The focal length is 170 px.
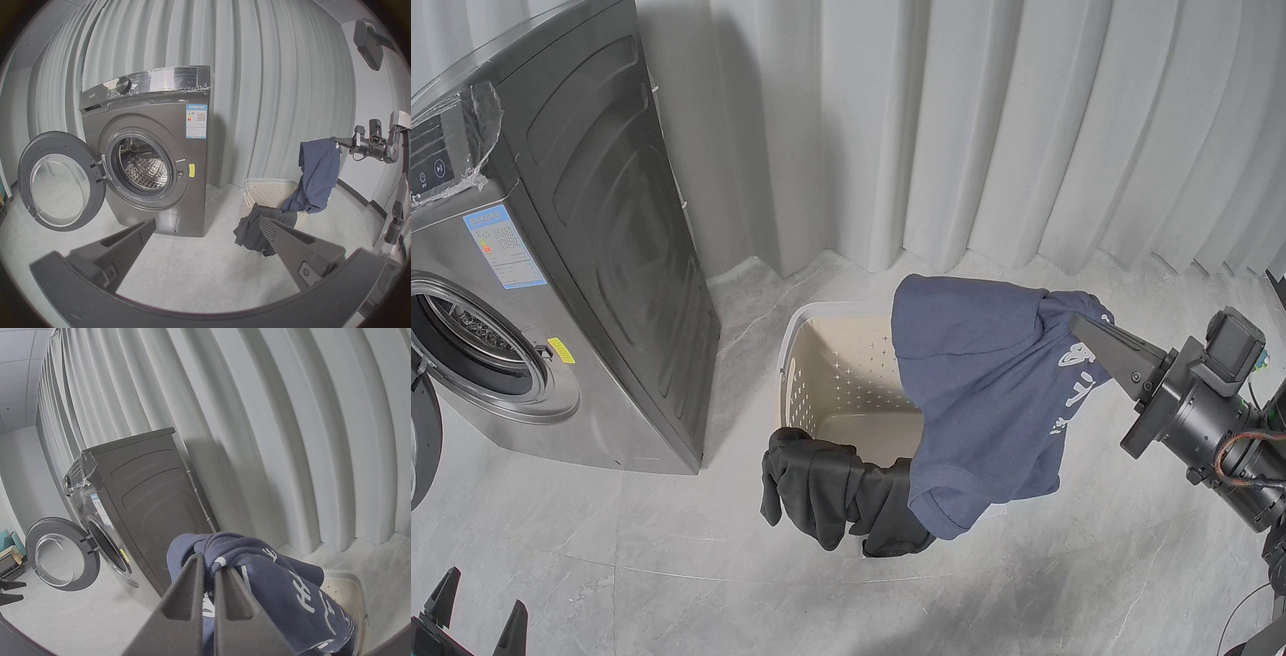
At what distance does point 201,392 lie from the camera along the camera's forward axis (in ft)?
2.358

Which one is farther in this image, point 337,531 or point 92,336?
point 92,336

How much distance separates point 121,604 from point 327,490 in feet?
4.435

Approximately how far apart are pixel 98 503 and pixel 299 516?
2.726ft

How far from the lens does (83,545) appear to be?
0.791 m

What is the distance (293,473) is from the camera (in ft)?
2.197

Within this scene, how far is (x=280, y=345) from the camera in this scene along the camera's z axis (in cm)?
46.2

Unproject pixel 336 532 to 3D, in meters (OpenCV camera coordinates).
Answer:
(0.623, 0.214, 0.684)

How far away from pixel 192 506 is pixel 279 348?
765 millimetres

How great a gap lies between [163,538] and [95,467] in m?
0.338

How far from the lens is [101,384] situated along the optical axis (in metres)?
1.034

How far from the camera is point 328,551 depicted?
751 mm

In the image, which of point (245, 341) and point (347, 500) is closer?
point (245, 341)

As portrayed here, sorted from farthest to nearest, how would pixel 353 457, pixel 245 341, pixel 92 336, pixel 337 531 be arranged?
pixel 92 336 → pixel 337 531 → pixel 353 457 → pixel 245 341

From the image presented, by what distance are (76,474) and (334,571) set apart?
0.808 m

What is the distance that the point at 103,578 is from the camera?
1286mm

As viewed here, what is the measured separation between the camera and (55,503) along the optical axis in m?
3.323

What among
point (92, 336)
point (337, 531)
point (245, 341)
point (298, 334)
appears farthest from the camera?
point (92, 336)

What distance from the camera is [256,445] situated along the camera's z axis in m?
0.784

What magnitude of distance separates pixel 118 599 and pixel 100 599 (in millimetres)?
184

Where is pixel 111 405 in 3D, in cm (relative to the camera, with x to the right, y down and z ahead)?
(-72.6, -64.6, 108.2)

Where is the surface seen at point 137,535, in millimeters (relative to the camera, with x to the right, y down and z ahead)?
(-223, 152, 537)

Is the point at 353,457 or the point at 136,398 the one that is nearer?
the point at 353,457
